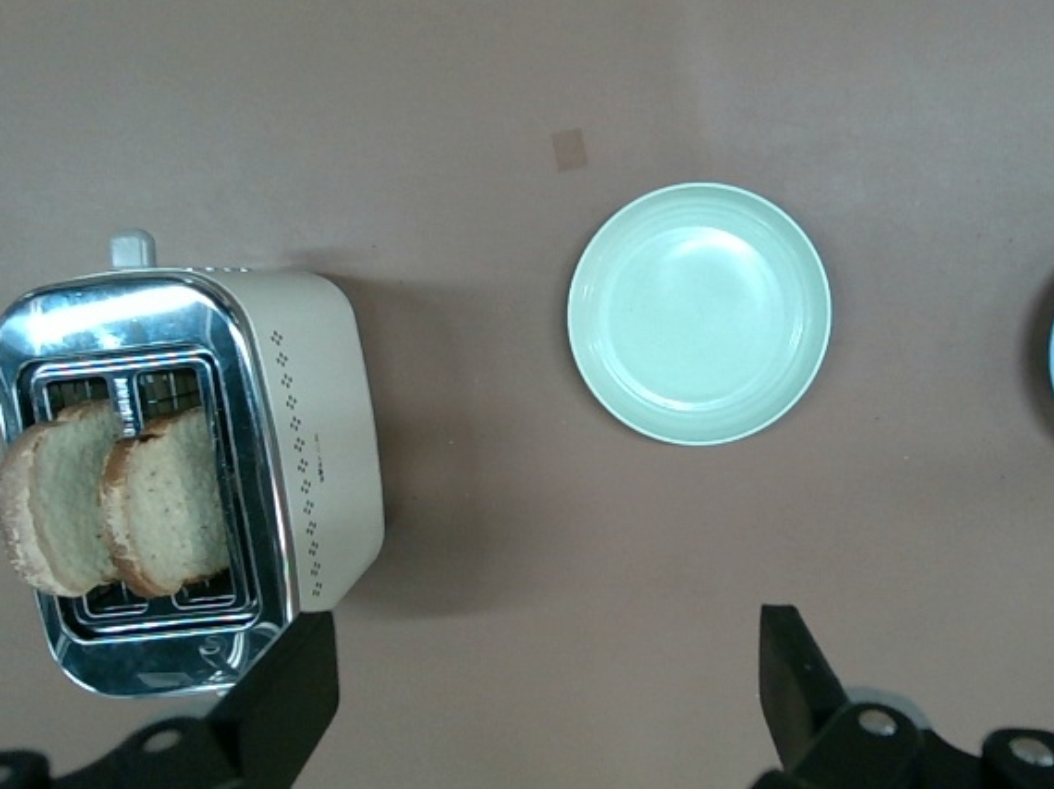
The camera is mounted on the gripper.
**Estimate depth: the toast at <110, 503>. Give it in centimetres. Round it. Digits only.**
37

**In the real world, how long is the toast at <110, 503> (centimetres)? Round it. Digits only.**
10

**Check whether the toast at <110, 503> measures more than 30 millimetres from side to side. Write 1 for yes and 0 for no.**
1

